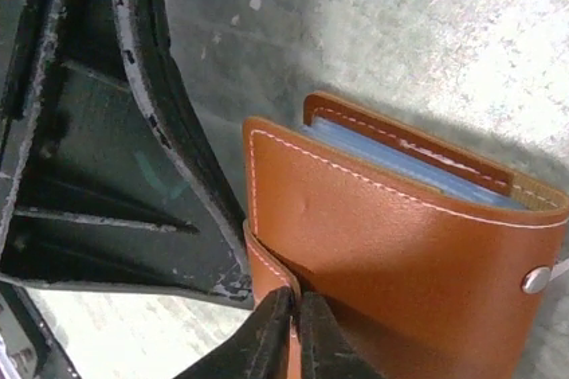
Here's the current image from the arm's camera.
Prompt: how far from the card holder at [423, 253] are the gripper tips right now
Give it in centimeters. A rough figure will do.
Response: about 4 cm

